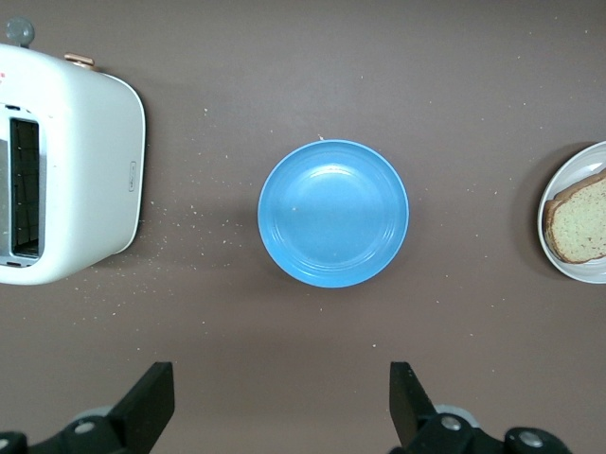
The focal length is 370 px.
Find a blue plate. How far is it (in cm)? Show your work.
Position in the image: (333, 213)
Opposite edges: (258, 213), (408, 213)
Apparent span = 408 − 258 = 150 px
Actual span ≈ 19.8 cm
Distance = focal length × actual span / apparent span = 370 × 19.8 / 150 = 48.8 cm
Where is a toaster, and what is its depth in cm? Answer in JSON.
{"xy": [72, 120], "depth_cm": 32.7}
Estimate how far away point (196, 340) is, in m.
0.544
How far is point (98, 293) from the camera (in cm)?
52.6
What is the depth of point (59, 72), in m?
0.321
